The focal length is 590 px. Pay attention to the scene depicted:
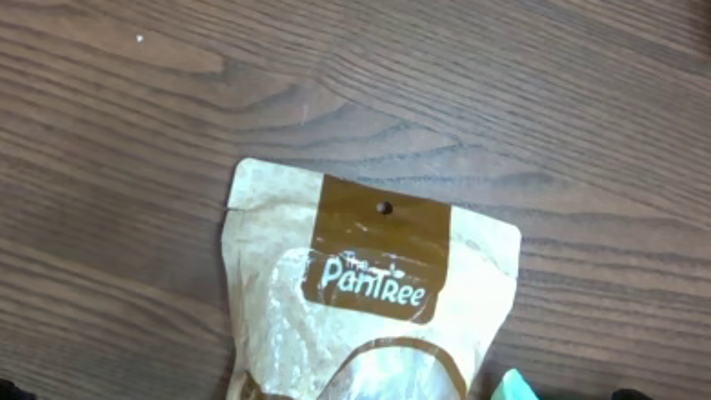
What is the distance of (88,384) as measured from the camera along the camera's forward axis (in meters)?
0.283

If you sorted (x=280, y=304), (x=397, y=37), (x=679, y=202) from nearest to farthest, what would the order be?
(x=280, y=304), (x=397, y=37), (x=679, y=202)

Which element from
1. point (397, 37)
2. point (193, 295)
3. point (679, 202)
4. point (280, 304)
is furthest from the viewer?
point (679, 202)

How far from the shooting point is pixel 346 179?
1.015 feet

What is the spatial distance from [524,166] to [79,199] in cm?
23.4

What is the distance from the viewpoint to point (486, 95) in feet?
1.068

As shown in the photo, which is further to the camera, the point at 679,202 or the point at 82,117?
the point at 679,202

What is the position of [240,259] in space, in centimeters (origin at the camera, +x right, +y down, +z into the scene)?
(-5.5, 2.8, 27.7)

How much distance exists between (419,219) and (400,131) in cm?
4.9

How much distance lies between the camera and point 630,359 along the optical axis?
334 mm

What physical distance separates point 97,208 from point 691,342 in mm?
330

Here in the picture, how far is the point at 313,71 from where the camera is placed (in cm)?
31.0

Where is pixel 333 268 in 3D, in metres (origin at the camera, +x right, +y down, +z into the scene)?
(-0.011, 0.032, 0.279)

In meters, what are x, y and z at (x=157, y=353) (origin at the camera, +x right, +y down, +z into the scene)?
(-0.100, 0.077, 0.289)

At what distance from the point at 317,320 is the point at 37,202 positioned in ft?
0.494

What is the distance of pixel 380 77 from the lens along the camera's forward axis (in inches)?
12.44

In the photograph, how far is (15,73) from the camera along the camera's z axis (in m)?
0.283

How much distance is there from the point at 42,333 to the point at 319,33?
20.7cm

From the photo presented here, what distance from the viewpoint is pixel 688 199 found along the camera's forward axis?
0.344 metres

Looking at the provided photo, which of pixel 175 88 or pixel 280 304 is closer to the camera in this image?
pixel 280 304

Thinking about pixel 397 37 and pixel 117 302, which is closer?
pixel 117 302

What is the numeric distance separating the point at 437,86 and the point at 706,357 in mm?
214

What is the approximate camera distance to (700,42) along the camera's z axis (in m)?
0.350
